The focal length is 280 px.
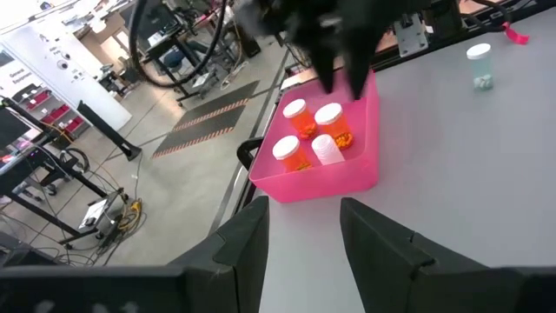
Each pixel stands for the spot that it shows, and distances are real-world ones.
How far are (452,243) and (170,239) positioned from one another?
6.925 feet

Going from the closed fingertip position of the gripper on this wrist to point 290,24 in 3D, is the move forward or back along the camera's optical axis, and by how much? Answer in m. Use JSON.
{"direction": "forward", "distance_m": 0.123}

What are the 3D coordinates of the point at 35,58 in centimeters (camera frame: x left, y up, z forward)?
(338.2, 138.5, 383.6)

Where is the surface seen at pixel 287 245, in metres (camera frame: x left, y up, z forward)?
(-0.010, -0.119, 0.386)

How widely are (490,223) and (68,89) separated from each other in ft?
17.277

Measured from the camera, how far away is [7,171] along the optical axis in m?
2.235

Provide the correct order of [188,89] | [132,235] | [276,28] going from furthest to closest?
[188,89], [132,235], [276,28]

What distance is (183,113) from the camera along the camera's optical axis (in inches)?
162.41

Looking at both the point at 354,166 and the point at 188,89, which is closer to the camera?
the point at 354,166

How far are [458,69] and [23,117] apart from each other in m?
3.206

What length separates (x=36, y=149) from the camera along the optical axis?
2467mm

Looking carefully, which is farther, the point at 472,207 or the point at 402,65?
the point at 402,65

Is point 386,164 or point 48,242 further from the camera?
point 48,242

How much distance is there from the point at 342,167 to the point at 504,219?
0.560 ft

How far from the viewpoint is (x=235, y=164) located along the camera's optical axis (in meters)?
2.330

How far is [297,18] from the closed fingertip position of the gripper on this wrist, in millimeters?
181

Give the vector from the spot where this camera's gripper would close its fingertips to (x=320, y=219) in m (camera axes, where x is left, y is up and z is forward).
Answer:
(-0.045, -0.064, 0.279)

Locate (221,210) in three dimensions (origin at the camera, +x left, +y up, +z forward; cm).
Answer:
(41.2, -36.3, 197.9)

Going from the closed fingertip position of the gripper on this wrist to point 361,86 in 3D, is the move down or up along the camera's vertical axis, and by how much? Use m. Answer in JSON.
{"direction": "up", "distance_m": 0.089}

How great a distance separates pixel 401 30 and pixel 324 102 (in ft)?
0.756

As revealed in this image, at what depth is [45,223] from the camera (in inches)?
129.63

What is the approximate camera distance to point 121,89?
522.5cm

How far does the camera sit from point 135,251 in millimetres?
2206

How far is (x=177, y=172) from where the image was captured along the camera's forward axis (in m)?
2.817

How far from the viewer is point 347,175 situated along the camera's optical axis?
36.7cm

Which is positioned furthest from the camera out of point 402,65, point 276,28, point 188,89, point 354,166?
point 188,89

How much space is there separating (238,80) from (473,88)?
12.087ft
